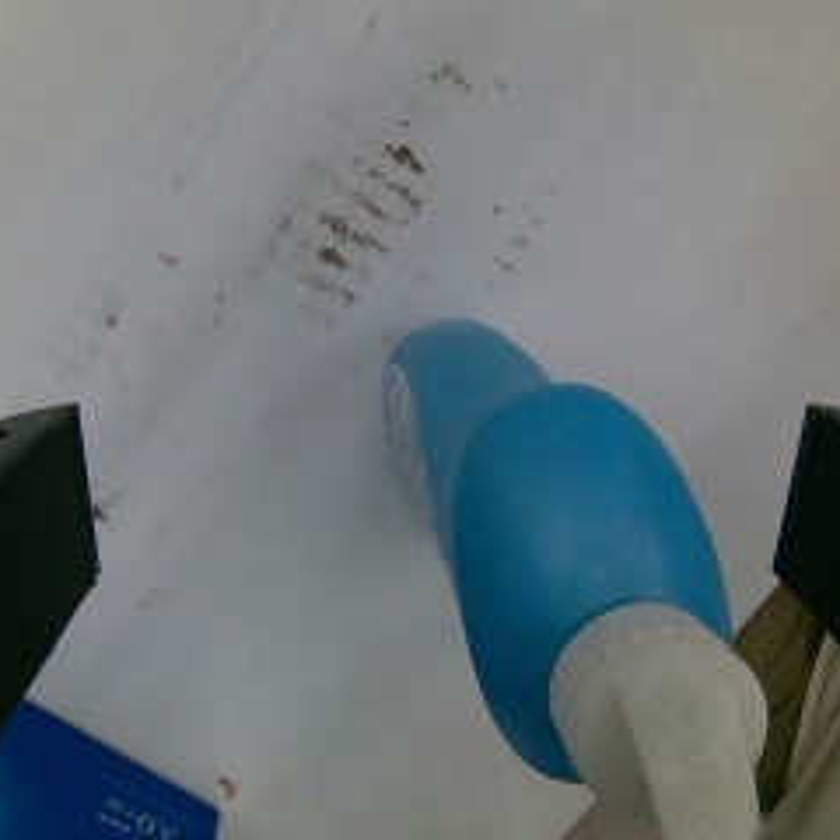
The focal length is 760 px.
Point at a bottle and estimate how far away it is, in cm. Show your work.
Position in the image: (544, 484)
Edge pixels: (466, 630), (708, 536)
Span in pixels = sqrt((708 - 466)**2 + (630 - 536)**2) = 260 px
Actual span ~ 4.9 cm
Distance from the camera = focal length * actual span / span in pixels = 760 * 4.9 / 260 = 14.3 cm
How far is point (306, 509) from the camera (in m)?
0.306
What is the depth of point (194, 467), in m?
0.298
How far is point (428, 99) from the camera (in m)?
0.276
